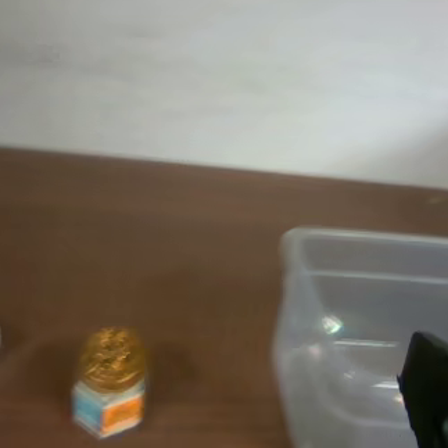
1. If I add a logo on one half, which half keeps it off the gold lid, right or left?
Right
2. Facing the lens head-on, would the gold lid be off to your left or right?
Right
